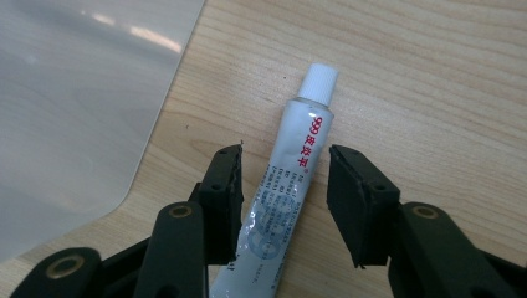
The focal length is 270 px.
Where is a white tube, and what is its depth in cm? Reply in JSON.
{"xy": [247, 278], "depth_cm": 11.6}
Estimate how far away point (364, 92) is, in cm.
13.2
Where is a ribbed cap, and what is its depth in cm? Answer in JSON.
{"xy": [318, 82], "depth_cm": 11.5}
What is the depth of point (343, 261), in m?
0.134
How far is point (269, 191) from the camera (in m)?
0.117
